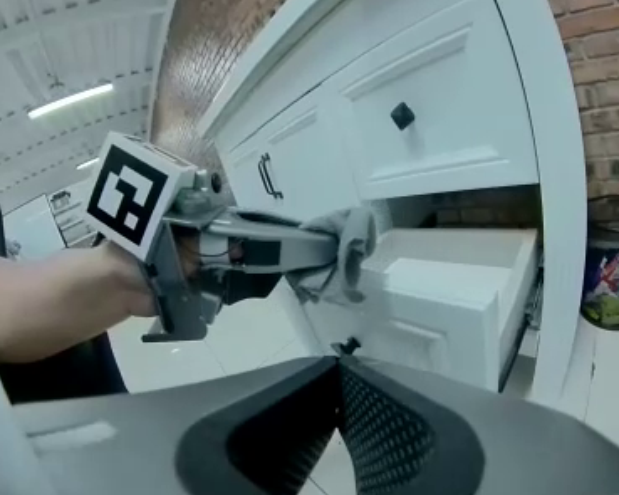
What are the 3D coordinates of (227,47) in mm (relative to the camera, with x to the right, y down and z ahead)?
(-577, -1305, 1385)

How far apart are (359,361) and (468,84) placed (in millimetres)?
305

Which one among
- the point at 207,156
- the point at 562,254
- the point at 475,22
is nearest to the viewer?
the point at 475,22

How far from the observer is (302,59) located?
385mm

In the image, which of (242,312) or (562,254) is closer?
(562,254)

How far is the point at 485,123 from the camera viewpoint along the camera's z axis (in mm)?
228

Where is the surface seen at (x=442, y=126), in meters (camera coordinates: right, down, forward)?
(0.164, -0.151, 0.271)

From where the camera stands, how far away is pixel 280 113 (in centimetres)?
50.6

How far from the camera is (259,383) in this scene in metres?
0.083

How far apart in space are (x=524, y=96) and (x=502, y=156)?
7.2 centimetres

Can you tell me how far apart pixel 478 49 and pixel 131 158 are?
0.337 metres

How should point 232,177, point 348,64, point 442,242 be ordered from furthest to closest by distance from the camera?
point 232,177
point 442,242
point 348,64

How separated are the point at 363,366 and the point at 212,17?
2.227 meters

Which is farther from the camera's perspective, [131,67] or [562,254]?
[131,67]

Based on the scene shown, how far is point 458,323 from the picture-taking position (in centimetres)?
13.2

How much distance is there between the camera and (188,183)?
18.8 cm

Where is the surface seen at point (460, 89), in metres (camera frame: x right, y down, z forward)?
(0.171, -0.183, 0.231)

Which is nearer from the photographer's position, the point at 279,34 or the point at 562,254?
the point at 562,254

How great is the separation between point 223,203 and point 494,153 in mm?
298

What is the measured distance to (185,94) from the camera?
2.335m

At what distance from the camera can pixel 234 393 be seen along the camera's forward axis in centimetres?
7.5

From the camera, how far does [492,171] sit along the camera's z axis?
0.246 meters

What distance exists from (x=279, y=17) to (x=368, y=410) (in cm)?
51.5
